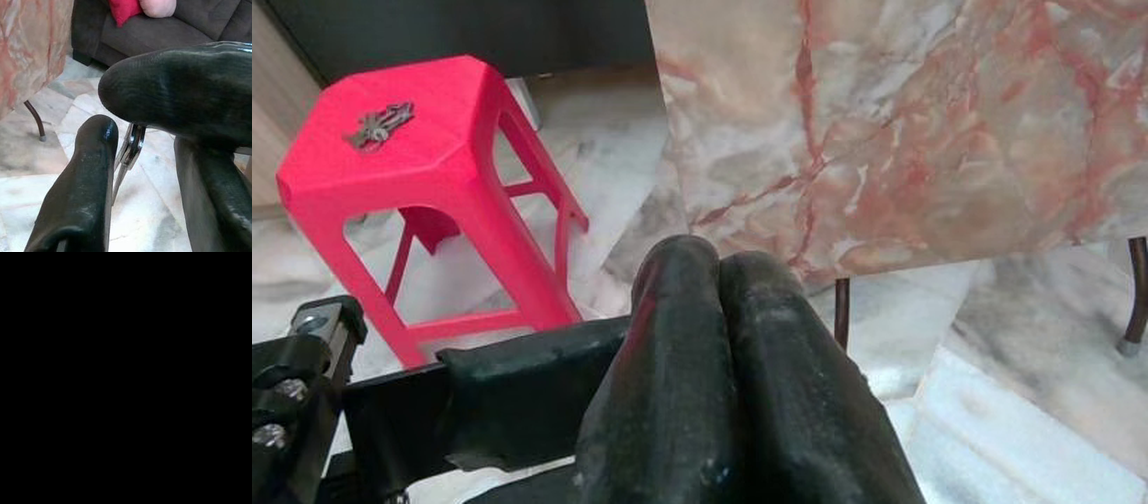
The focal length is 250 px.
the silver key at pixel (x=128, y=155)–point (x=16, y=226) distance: 81.3 cm
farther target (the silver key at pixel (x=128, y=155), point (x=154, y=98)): The silver key at pixel (x=128, y=155)
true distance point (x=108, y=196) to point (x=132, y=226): 92.6 cm
